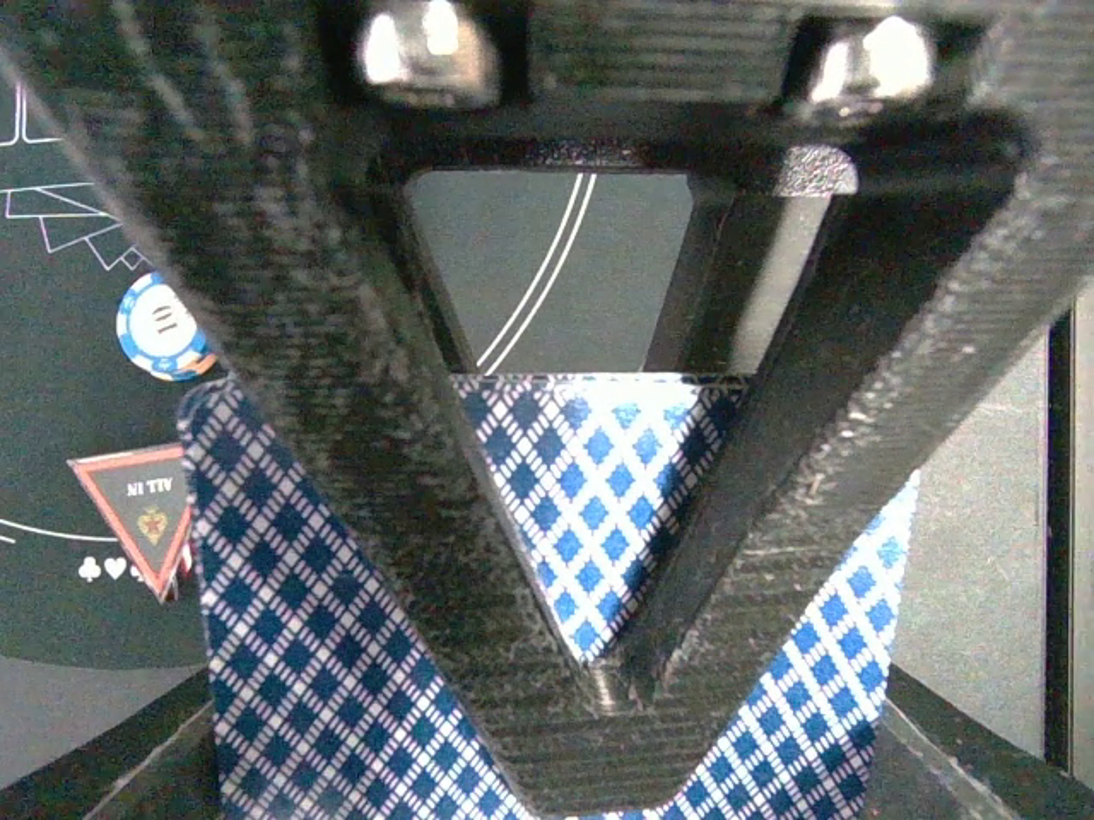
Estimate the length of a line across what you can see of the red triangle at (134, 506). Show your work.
Actual size ≈ 5.2 cm
Edge pixels: (125, 452), (148, 587)
Size in the image = √((148 - 125)² + (587 - 452)²) = 137 px
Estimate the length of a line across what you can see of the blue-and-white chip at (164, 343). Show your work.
Actual size ≈ 4.1 cm
Edge pixels: (126, 293), (190, 378)
Size in the image = √((190 - 126)² + (378 - 293)²) = 106 px
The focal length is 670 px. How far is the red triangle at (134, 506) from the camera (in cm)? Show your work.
Depth = focal length · actual size / size in the image = 670 · 5.2 / 137 = 25.4 cm
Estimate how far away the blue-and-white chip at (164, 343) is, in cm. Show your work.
Depth = focal length · actual size / size in the image = 670 · 4.1 / 106 = 25.9 cm
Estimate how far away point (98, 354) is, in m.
0.273
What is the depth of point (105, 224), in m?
0.277
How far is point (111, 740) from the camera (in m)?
0.060
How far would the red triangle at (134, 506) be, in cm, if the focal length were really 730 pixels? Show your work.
Depth = focal length · actual size / size in the image = 730 · 5.2 / 137 = 27.7 cm
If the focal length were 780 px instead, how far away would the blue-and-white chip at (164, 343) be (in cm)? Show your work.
Depth = focal length · actual size / size in the image = 780 · 4.1 / 106 = 30.2 cm
